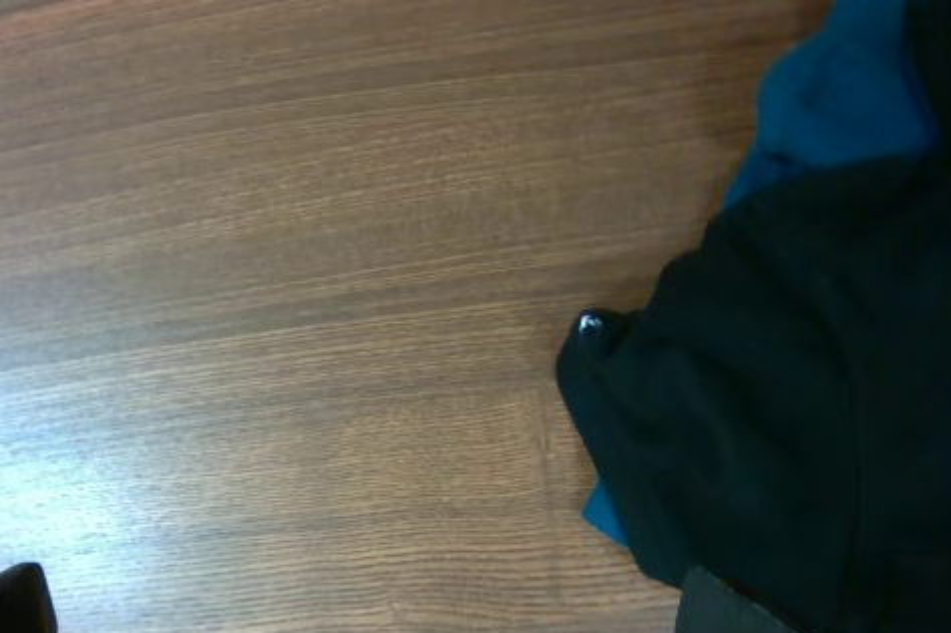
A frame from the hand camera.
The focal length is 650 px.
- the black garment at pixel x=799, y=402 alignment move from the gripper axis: right by 170 mm, down by 55 mm
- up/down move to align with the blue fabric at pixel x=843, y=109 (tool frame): up by 53 mm
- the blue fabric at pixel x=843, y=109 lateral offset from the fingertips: right by 201 mm
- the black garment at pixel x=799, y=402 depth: 264 mm
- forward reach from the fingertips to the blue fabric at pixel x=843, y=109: 233 mm
